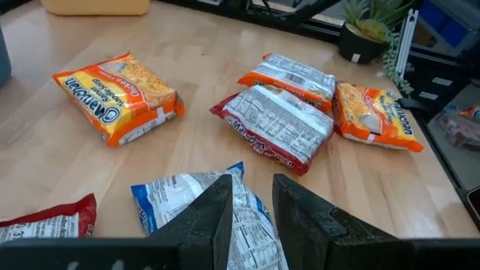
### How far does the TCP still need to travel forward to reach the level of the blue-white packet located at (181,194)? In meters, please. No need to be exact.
0.09 meters in the pointing direction.

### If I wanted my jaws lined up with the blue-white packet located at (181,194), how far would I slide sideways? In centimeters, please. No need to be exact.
Roughly 5 centimeters to the left for the blue-white packet located at (181,194).

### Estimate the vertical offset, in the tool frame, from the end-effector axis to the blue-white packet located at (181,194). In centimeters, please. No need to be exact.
The gripper's vertical error to the blue-white packet located at (181,194), expressed in its own frame, is 5 centimeters down.

